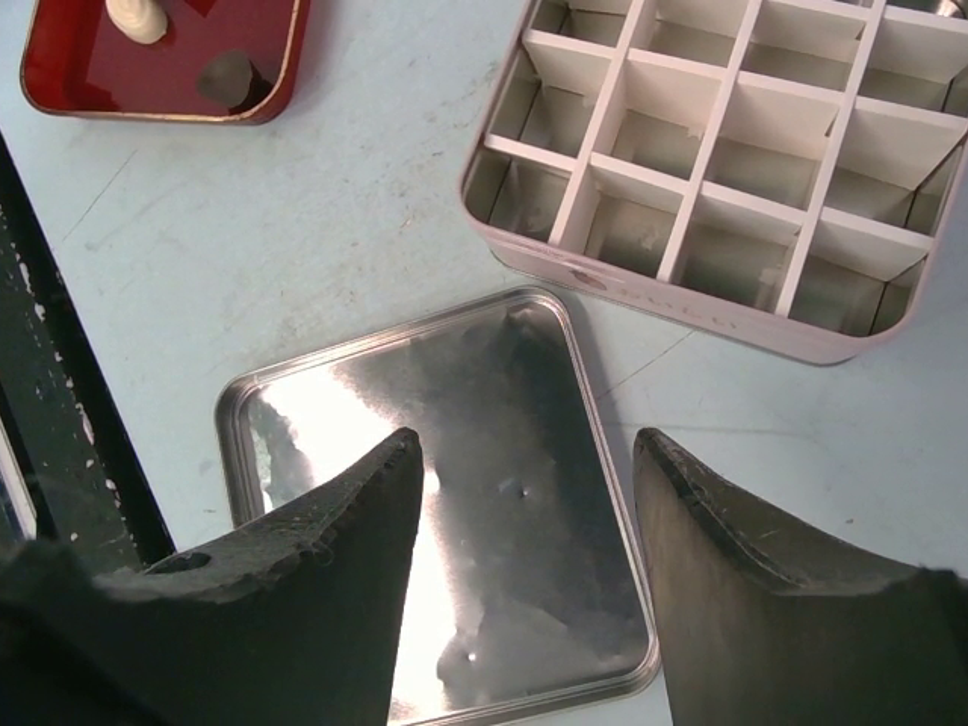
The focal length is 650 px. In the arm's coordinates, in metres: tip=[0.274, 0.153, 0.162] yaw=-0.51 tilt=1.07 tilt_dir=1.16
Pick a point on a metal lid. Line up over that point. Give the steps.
Metal lid: at (456, 484)
Where the gripper would land: (590, 460)
Offset right in the image ≈ -0.063 m
Offset up in the image ≈ -0.011 m
Image right, in the arm's axes = (cos(yaw), sin(yaw)) = (cos(-0.51), sin(-0.51)) = (0.873, -0.488)
Image up, in the arm's axes = (-sin(yaw), cos(yaw)) = (0.488, 0.873)
Move = offset right * image right + offset up * image up = -0.063 * (0.873, -0.488) + (-0.011) * (0.488, 0.873) = (-0.060, 0.021) m
New position = tip + move = (0.274, 0.153) + (-0.060, 0.021) = (0.214, 0.174) m
Length of the move = sqrt((-0.060)^2 + 0.021^2) = 0.064 m
Lined up to begin with (within 0.02 m)? 0.064 >= 0.02, so no
